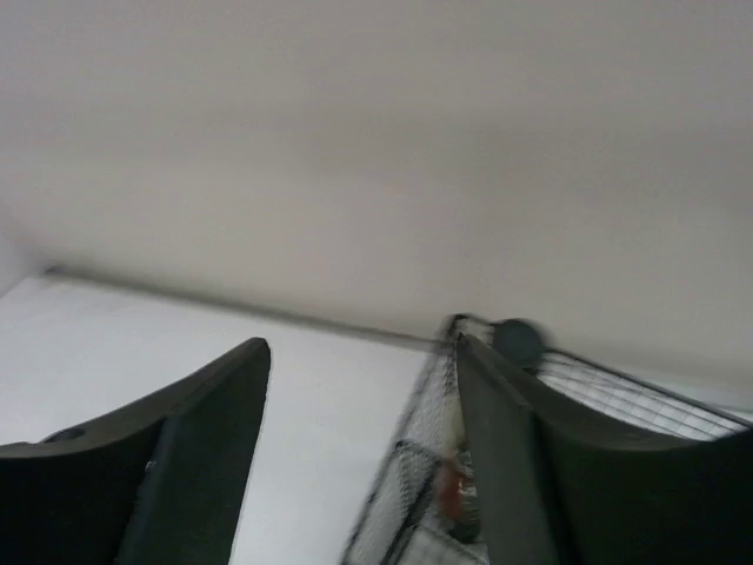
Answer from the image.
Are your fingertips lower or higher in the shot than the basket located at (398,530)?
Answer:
higher
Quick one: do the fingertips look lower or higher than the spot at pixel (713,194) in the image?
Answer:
lower
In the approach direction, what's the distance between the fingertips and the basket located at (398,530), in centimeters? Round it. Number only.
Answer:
2
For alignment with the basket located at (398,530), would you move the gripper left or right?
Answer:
right
